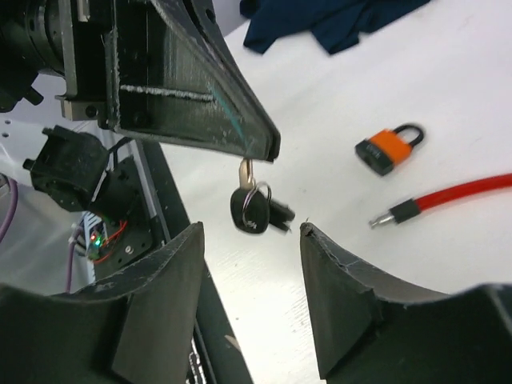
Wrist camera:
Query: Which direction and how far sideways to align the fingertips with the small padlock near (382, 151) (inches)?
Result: Right 5.5 in.
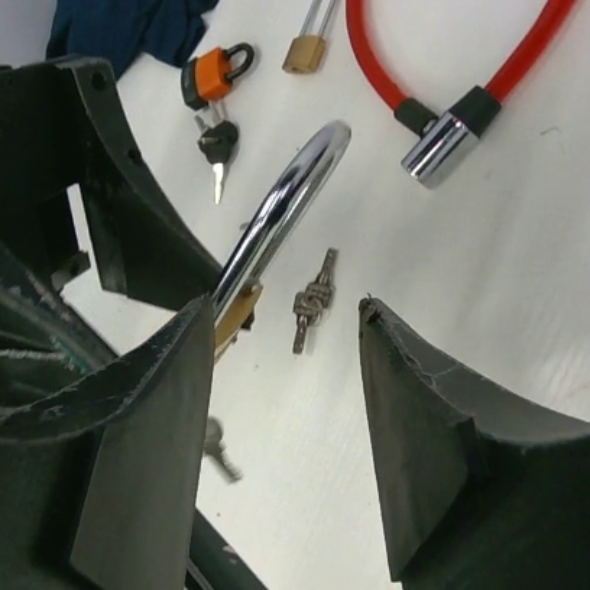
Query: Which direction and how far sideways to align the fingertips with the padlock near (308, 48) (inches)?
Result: Right 0.6 in.
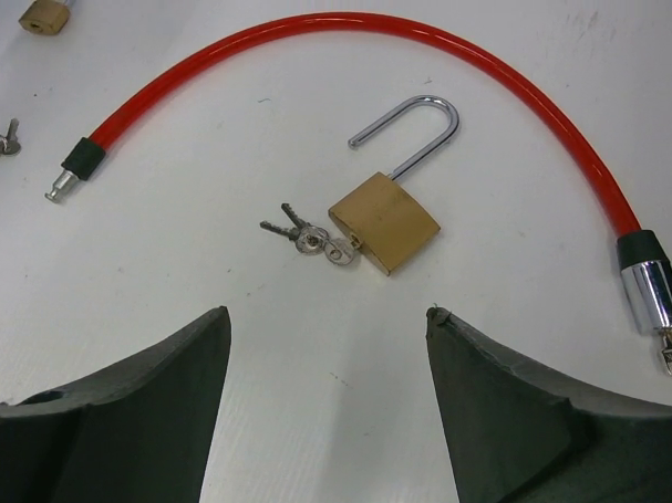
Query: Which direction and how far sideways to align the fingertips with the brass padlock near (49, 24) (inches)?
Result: Left 8.8 in.
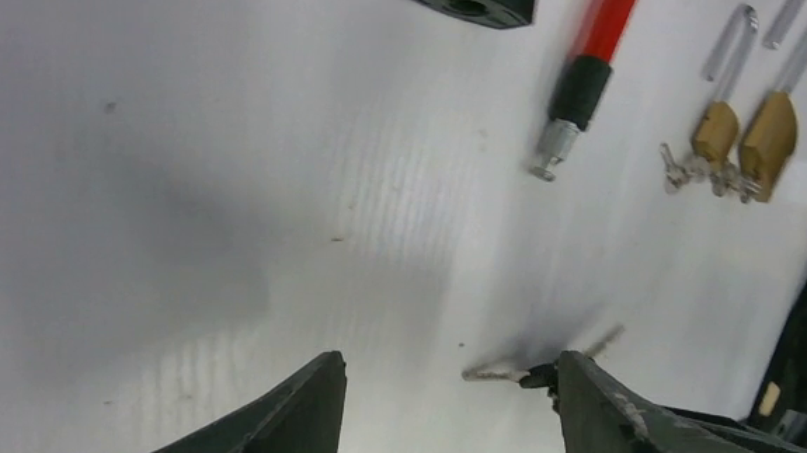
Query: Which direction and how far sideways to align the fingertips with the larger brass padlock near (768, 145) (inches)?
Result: Right 7.7 in.
